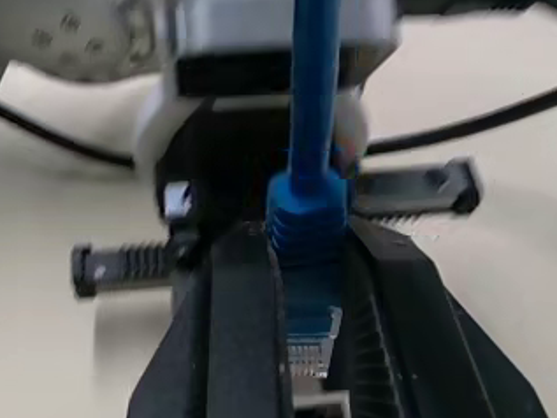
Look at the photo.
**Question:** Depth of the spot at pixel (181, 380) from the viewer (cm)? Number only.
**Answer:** 6.7

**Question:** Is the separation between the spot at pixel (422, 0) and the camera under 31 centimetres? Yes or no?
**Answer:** yes

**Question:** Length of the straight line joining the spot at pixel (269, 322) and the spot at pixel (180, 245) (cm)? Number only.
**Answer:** 9.8

